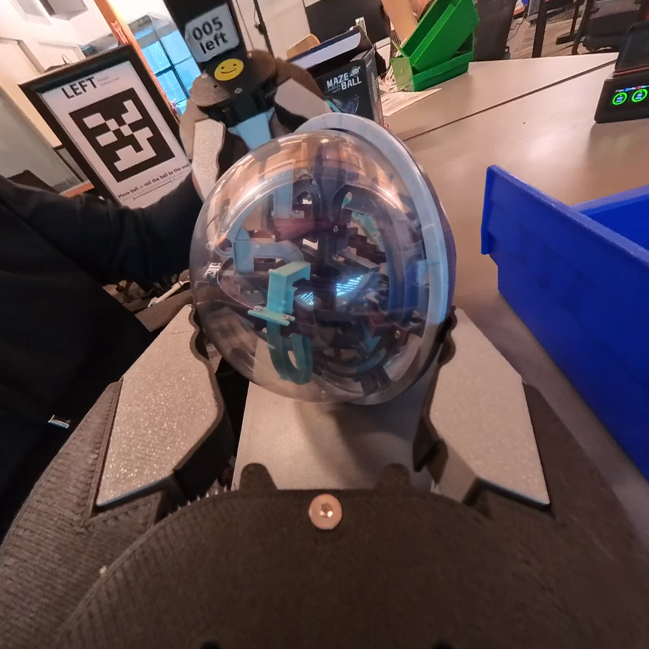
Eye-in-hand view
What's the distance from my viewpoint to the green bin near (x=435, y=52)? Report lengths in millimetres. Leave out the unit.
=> 905
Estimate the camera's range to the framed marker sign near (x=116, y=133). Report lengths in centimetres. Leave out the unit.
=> 63.7
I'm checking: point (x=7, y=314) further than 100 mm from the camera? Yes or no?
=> yes
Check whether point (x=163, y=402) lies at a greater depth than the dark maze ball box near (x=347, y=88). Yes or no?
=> no
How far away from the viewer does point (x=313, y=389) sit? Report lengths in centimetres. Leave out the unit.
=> 13.0
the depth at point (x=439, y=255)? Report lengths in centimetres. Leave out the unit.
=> 10.7
